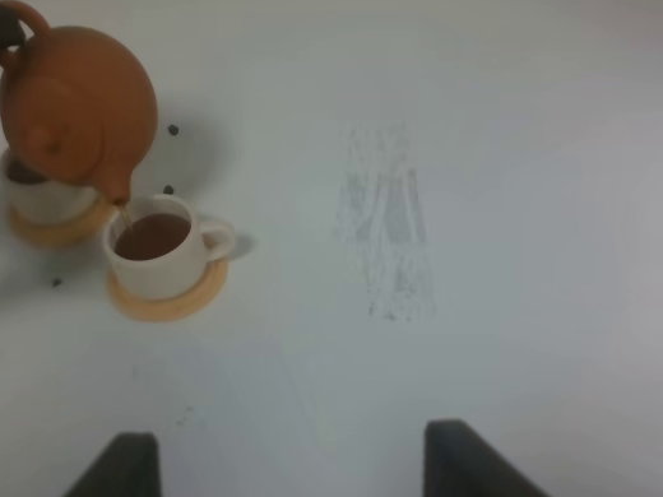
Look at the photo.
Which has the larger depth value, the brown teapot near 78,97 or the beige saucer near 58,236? The beige saucer.
